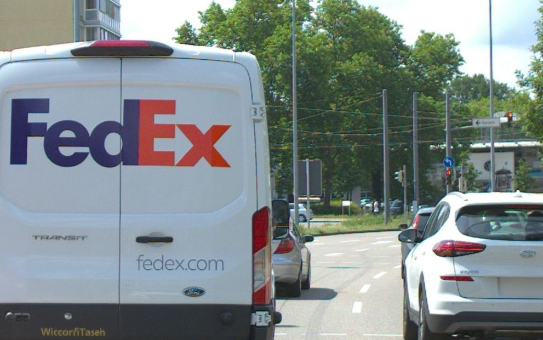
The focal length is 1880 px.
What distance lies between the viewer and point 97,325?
38.6ft

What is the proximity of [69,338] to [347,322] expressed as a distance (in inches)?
492

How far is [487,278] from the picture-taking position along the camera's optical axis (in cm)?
1737

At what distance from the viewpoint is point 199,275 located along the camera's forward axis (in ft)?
38.2

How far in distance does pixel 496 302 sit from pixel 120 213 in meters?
6.25

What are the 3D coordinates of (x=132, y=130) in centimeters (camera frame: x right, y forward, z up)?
(-87, 1176, 25)

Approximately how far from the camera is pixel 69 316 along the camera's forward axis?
11.6 metres

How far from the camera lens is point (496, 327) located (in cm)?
1715

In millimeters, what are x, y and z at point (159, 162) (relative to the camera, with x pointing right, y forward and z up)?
(-703, 11739, 50)

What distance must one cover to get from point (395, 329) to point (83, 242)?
11.6 metres

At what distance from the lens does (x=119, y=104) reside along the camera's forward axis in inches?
464

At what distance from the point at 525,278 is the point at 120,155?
6448 millimetres

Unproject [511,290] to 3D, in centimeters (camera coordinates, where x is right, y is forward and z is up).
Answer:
(218, 1719, -109)

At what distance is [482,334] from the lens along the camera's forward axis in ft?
59.2

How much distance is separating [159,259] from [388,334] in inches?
405

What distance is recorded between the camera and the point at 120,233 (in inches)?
461

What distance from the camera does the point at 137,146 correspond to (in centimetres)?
1175
